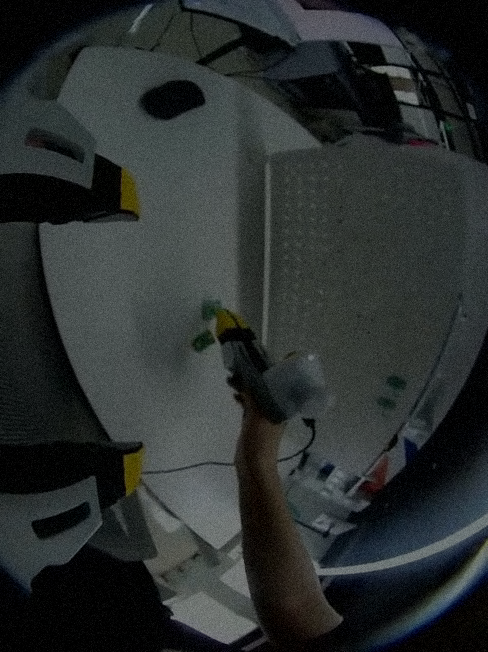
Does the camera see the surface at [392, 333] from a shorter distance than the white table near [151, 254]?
No
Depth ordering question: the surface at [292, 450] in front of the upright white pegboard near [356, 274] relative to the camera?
No
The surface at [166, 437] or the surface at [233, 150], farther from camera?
Between the surface at [166, 437] and the surface at [233, 150], the object deeper in the scene is the surface at [166, 437].
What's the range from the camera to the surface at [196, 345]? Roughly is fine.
The distance between the lens and the surface at [196, 345] is 34 cm.
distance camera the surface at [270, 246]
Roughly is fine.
As far as I can tell, the surface at [270, 246] is 41 cm from the camera.
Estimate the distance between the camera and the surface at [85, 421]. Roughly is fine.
Looking through the camera, the surface at [85, 421] is about 22 cm away.
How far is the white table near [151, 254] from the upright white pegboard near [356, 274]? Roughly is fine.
The 3D distance between the white table near [151, 254] and the upright white pegboard near [356, 274] comes to 31 cm.
